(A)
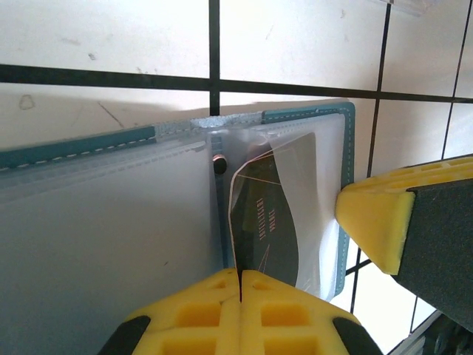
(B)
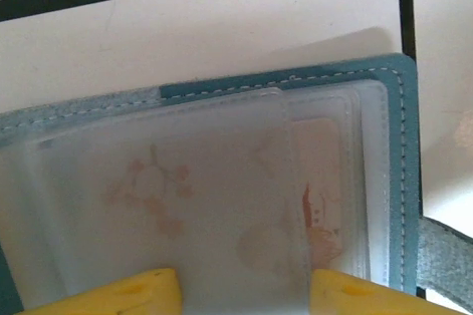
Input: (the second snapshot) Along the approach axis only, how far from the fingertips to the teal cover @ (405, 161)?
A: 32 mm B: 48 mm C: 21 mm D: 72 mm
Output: C
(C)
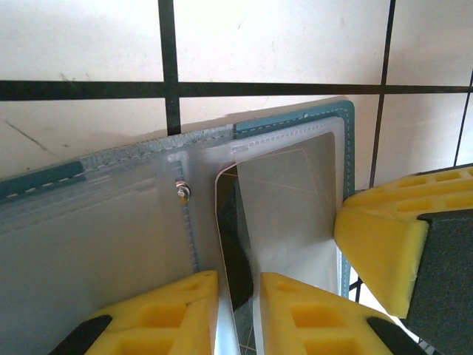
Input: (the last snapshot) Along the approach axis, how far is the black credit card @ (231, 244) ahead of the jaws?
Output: 6 mm.
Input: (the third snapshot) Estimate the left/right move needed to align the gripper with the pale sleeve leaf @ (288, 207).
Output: Right 18 mm.
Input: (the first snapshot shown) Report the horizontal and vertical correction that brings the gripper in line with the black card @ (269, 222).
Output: Right 11 mm and up 10 mm.
